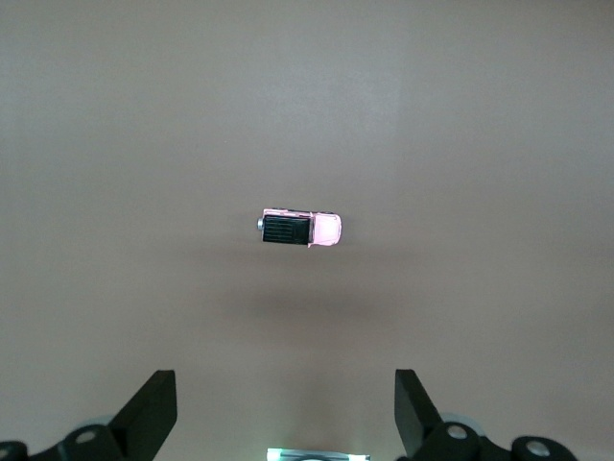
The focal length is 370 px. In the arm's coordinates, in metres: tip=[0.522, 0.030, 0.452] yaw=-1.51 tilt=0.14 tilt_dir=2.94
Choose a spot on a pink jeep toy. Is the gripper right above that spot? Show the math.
Pink jeep toy: at (300, 229)
Where the gripper would land: (313, 210)
Error right in the image ~ -0.019 m
Error up in the image ~ -0.022 m
Image right, in the arm's axes = (cos(yaw), sin(yaw)) = (cos(-1.51), sin(-1.51)) = (0.061, -0.998)
Image up, in the arm's axes = (-sin(yaw), cos(yaw)) = (0.998, 0.061)
Move = error right * image right + error up * image up = -0.019 * (0.061, -0.998) + (-0.022) * (0.998, 0.061) = (-0.023, 0.018) m
New position = tip + move = (0.522, 0.030) + (-0.023, 0.018) = (0.499, 0.048) m
Length of the move = sqrt((-0.023)**2 + 0.018**2) = 0.029 m
Lined up (within 0.02 m)? 0.029 >= 0.02, so no
